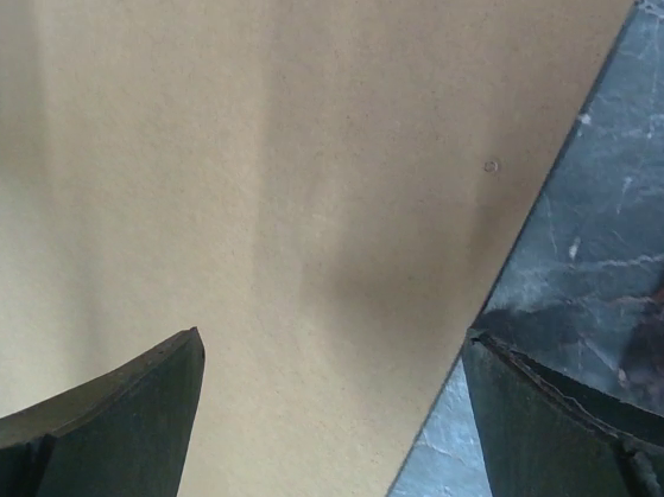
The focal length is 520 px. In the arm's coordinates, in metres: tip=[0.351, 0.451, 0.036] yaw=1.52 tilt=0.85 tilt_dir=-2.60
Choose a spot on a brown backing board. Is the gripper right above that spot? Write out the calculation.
Brown backing board: at (231, 147)
Where the gripper would land: (374, 319)
Gap right in the image ~ -0.060 m
Gap up in the image ~ 0.057 m
Image right, in the arm's axes = (cos(yaw), sin(yaw)) = (cos(1.52), sin(1.52)) = (0.051, 0.999)
Image up, in the arm's axes = (-sin(yaw), cos(yaw)) = (-0.999, 0.051)
Move = gap right * image right + gap up * image up = -0.060 * (0.051, 0.999) + 0.057 * (-0.999, 0.051) = (-0.060, -0.057) m
Target = tip + move = (0.351, 0.451) + (-0.060, -0.057) = (0.291, 0.394) m
Distance to move = sqrt((-0.060)**2 + (-0.057)**2) = 0.083 m
Lined up (within 0.02 m)? 0.083 >= 0.02, so no
